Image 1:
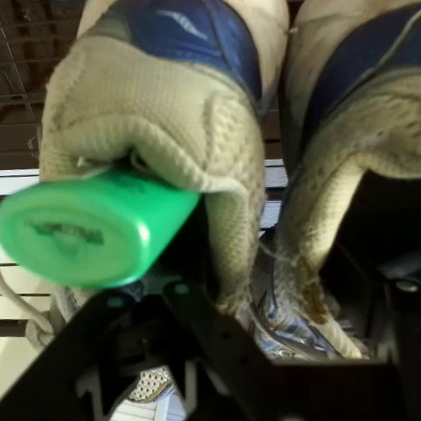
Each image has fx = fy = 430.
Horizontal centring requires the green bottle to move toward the right.
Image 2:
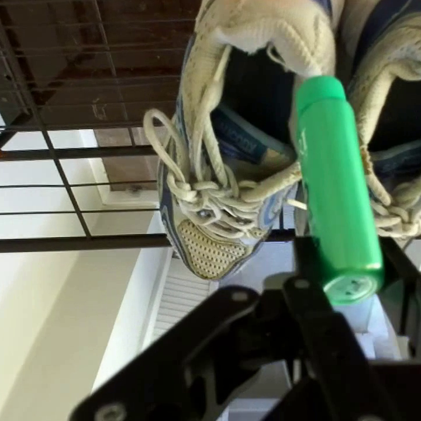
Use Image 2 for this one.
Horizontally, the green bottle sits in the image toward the right.
